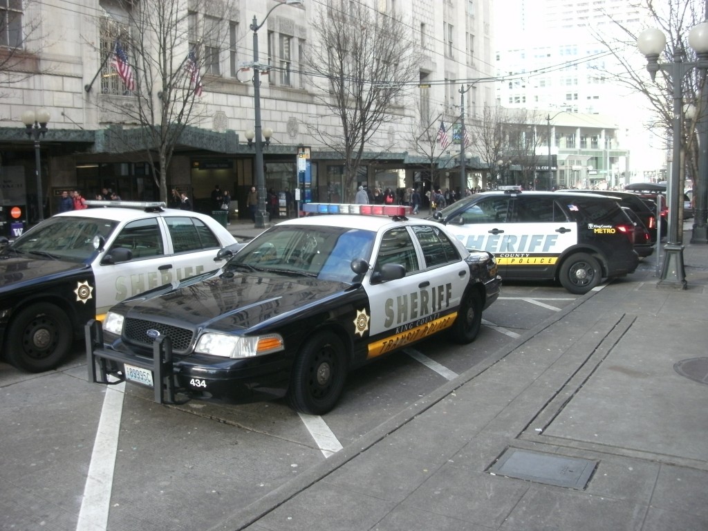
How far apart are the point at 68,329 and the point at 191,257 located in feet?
6.04

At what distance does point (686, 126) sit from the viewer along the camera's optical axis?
19781 mm

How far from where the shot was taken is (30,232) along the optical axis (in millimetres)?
8281

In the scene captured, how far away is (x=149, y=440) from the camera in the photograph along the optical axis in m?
5.27

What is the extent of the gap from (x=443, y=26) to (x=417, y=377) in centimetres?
4640

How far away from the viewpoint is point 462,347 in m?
8.30

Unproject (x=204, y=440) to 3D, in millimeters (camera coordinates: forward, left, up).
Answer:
(5293, 1134, -1322)

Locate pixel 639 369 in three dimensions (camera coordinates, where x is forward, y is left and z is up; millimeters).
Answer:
(6758, -2758, -1006)

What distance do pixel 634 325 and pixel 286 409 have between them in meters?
4.97

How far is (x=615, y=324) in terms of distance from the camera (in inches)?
349

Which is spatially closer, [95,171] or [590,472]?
[590,472]

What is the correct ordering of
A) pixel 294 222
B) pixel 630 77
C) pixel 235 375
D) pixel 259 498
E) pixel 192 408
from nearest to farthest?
pixel 259 498 < pixel 235 375 < pixel 192 408 < pixel 294 222 < pixel 630 77

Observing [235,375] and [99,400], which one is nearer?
[235,375]

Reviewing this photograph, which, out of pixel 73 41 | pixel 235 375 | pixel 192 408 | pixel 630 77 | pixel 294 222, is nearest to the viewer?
pixel 235 375

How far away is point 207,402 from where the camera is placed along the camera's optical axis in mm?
5359

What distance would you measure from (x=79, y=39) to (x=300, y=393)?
72.9 ft

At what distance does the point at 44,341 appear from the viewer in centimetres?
689

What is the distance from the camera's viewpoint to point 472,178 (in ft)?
194

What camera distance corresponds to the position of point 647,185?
30.6 metres

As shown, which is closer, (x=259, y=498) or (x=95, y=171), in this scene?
(x=259, y=498)

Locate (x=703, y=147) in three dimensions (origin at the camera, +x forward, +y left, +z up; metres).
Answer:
(20.80, -10.40, 3.51)

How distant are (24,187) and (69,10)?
624cm

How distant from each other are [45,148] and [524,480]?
24221mm
